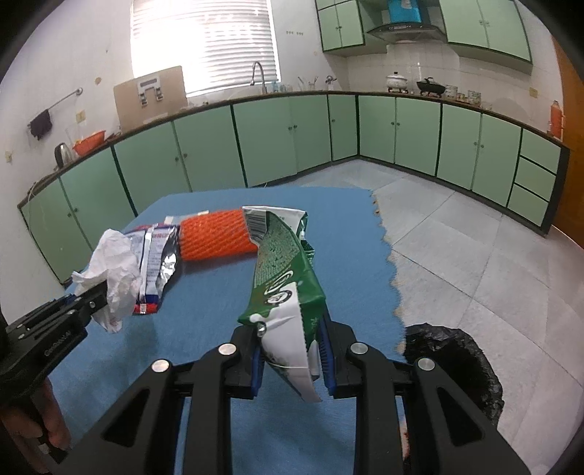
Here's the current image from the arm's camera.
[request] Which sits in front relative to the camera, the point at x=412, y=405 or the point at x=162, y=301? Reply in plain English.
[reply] The closer one is the point at x=412, y=405.
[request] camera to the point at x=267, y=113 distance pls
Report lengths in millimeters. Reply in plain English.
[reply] Depth: 1486 mm.
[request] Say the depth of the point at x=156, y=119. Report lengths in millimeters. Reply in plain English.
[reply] Estimated at 1205 mm.
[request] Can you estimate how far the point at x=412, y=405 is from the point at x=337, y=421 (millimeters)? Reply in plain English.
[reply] 105 mm or so.
